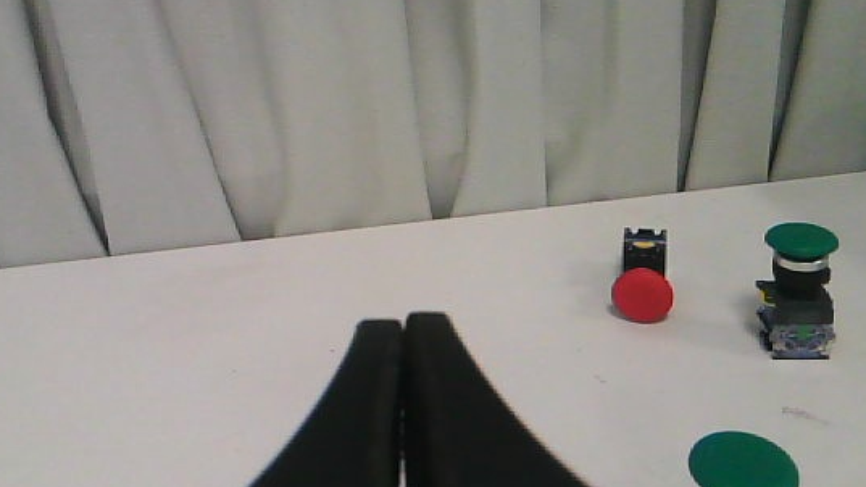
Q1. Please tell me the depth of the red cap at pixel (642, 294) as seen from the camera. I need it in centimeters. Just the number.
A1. 51.2

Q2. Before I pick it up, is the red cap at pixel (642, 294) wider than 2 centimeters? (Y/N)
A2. Y

